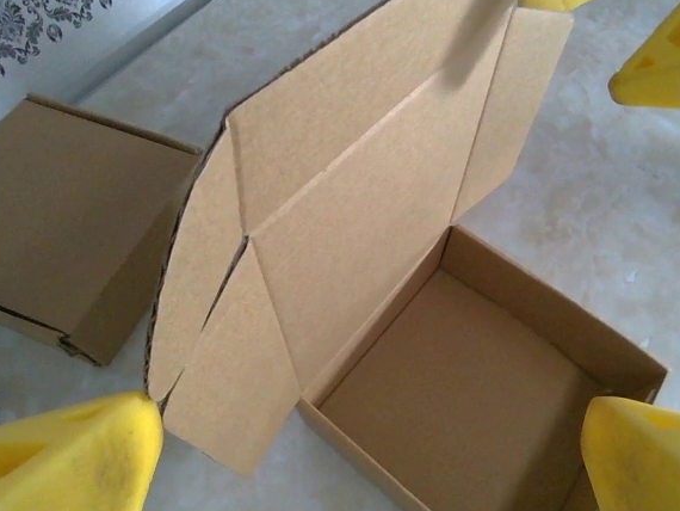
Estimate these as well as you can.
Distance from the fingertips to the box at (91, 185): 298 millimetres.
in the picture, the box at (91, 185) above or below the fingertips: Above.
